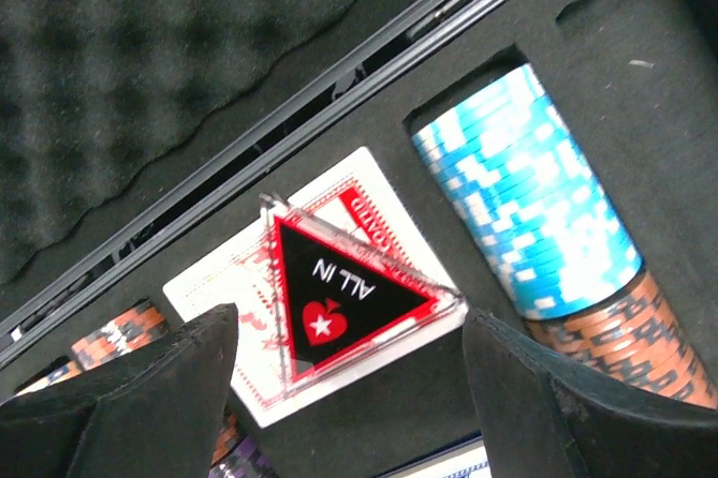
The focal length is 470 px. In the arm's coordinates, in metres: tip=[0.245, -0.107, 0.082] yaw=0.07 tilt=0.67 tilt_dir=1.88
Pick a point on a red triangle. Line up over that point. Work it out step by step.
Red triangle: at (354, 289)
Going straight down, the gripper lands at: (348, 316)
Gap right in the image: about 0.002 m
Gap up in the image: about 0.009 m
Image right, in the arm's axes = (cos(yaw), sin(yaw)) = (cos(0.07), sin(0.07)) = (0.998, 0.070)
Image up, in the arm's axes = (-sin(yaw), cos(yaw)) = (-0.070, 0.998)
Move = gap right * image right + gap up * image up = 0.002 * (0.998, 0.070) + 0.009 * (-0.070, 0.998) = (0.001, 0.009) m
Target = tip + move = (0.245, -0.107) + (0.001, 0.009) = (0.246, -0.098) m
Length of the move = sqrt(0.001^2 + 0.009^2) = 0.009 m
Lined up before moving (within 0.02 m)? 0.009 < 0.02, so yes
